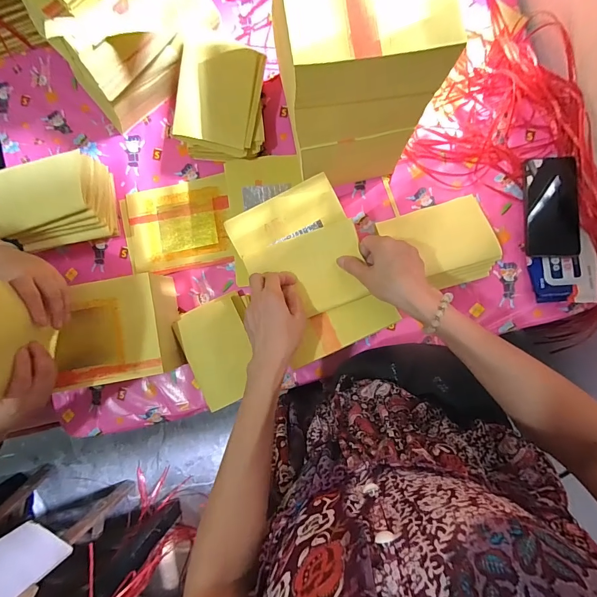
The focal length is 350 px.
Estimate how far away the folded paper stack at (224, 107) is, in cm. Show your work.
Edges: (219, 40), (219, 160)
Real size ≈ 20.2 cm
Apparent size = 160 − 40 = 120 px
Depth = focal length × real size ÷ apparent size = 350 × 20.2 ÷ 120 = 58.9 cm
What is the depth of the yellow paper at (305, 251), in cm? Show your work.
Edges: (275, 196), (332, 309)
Real size ≈ 17.6 cm
Apparent size = √((332 − 275)² + (309 − 196)²) = 127 px
Depth = focal length × real size ÷ apparent size = 350 × 17.6 ÷ 127 = 48.5 cm
